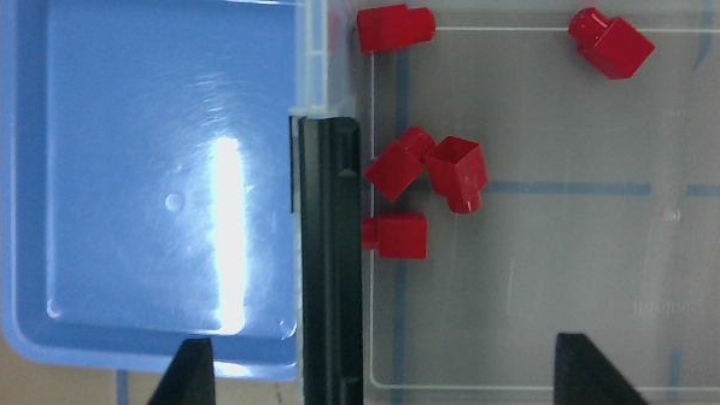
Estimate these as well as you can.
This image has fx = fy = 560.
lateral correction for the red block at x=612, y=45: 191 mm to the right
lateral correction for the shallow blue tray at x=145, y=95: 174 mm to the left
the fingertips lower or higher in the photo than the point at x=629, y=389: Higher
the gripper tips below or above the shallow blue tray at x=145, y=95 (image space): Below
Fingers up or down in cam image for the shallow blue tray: Up
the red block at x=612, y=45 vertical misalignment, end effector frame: 104 mm up
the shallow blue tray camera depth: 463 mm
